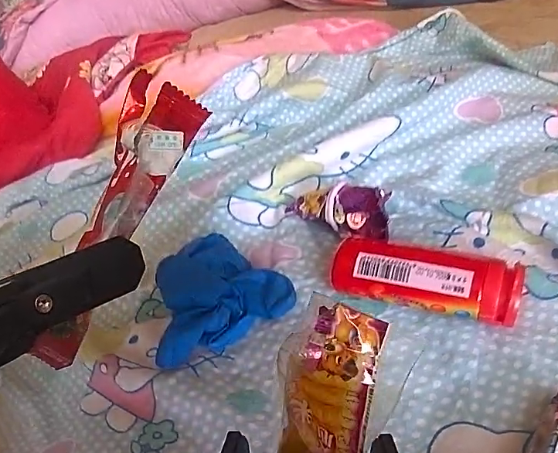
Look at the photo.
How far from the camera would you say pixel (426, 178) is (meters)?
Depth: 0.300 meters.
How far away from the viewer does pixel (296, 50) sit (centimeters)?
It's about 52.7 centimeters away.
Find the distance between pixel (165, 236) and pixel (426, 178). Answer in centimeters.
About 18.5 centimeters, straight-line.
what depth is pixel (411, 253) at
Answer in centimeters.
That's 21.9 centimeters.
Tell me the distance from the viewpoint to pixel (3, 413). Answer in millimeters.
253 millimeters.
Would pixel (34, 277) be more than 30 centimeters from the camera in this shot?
no
